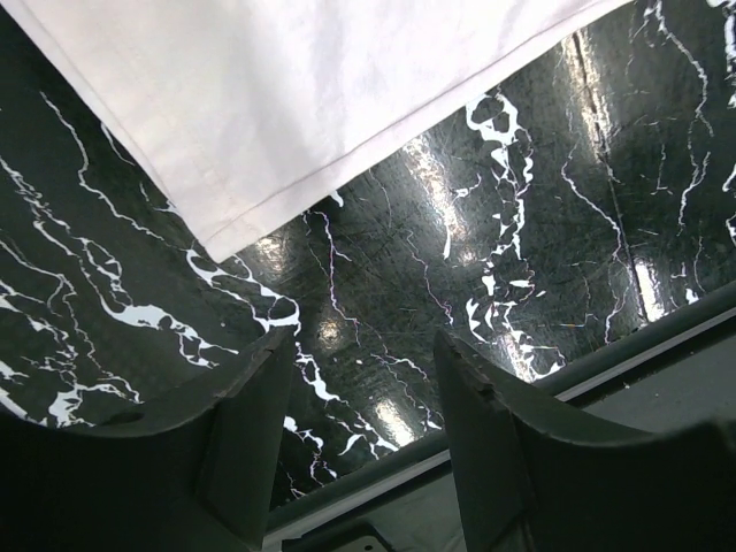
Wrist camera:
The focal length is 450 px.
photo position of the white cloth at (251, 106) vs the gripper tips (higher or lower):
higher
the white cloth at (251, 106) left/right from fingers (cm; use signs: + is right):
-5
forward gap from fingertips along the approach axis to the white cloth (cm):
12
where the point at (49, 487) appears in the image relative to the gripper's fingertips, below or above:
below
